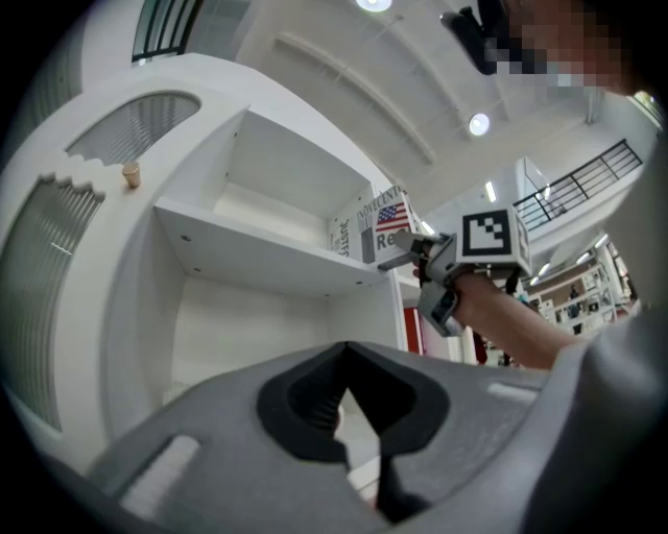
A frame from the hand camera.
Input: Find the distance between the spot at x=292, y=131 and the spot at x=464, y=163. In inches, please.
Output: roughly 214.3 in
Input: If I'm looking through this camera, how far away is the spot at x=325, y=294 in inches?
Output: roughly 16.3 in
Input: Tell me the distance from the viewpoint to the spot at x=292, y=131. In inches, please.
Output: roughly 12.1 in
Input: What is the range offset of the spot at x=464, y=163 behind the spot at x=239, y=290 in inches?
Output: roughly 116.6 in
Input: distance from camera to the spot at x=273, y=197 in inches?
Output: roughly 19.2 in
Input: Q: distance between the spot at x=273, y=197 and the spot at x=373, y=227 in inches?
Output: roughly 14.2 in
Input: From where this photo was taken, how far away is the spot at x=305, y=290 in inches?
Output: roughly 14.7 in
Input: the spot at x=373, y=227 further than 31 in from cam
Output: no
